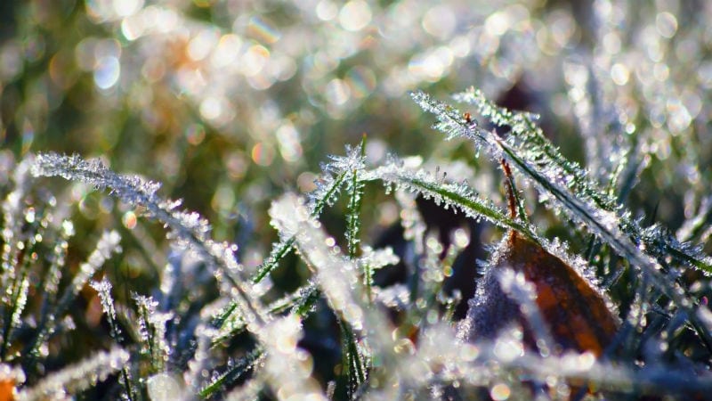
How far does the camera sit from the blade of grass with frost fringe at (352, 249) (mm)?
178 mm
